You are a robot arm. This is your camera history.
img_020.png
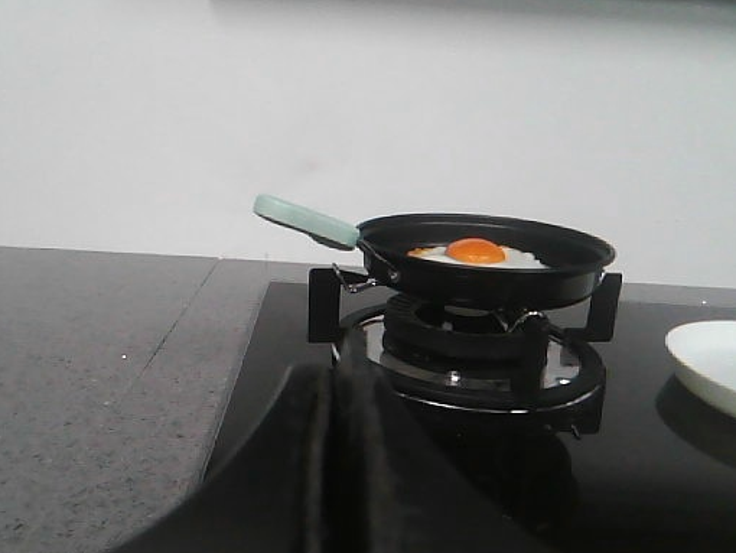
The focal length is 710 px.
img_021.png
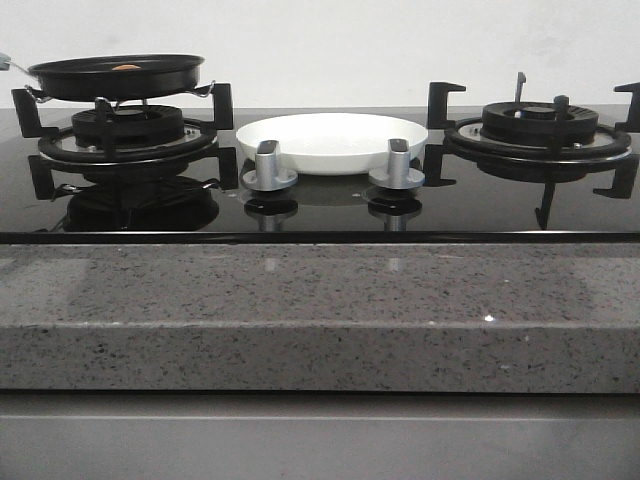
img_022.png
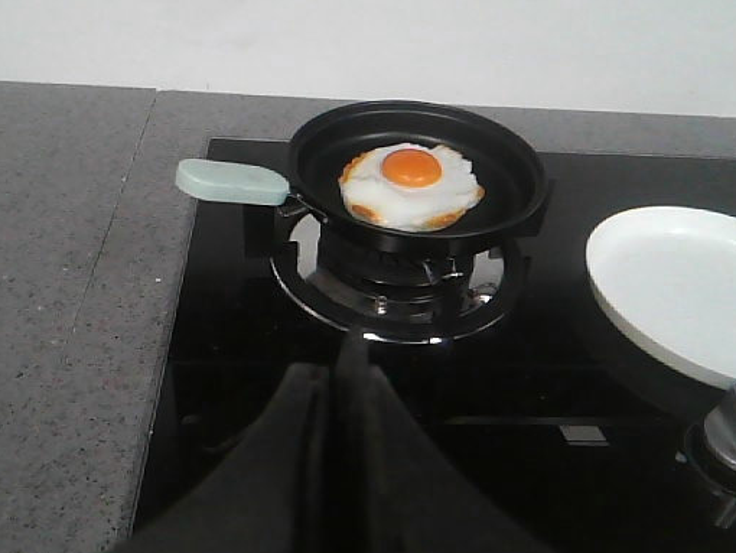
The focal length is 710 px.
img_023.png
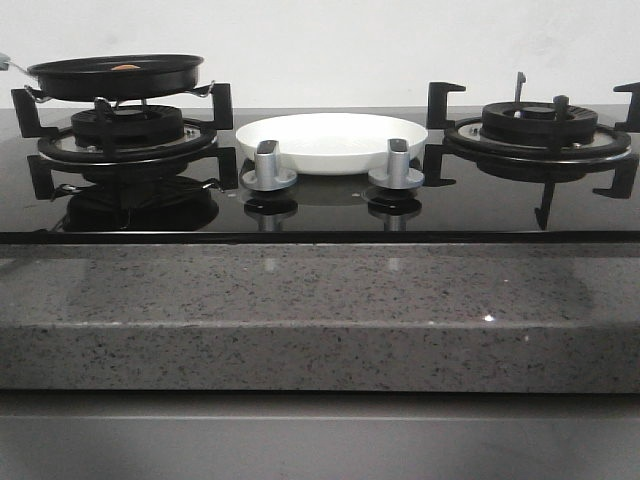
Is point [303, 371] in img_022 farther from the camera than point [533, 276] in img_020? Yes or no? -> No.
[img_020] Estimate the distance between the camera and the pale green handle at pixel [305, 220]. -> Approximately 37.9 cm.
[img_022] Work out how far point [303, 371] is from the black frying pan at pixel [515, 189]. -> Approximately 35.4 cm.
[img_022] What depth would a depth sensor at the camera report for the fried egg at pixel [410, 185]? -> Approximately 45.0 cm.
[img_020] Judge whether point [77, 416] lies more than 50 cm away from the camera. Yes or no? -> No.
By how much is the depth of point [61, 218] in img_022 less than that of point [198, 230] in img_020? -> 21.2 cm.
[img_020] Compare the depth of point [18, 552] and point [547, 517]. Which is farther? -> Point [547, 517].
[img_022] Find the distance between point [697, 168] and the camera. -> Approximately 65.7 cm.
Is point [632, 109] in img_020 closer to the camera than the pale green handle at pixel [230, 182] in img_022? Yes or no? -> No.
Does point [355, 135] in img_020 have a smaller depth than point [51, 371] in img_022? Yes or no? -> No.
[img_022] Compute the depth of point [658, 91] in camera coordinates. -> Approximately 73.2 cm.
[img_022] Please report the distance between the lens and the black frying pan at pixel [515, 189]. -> Approximately 44.9 cm.
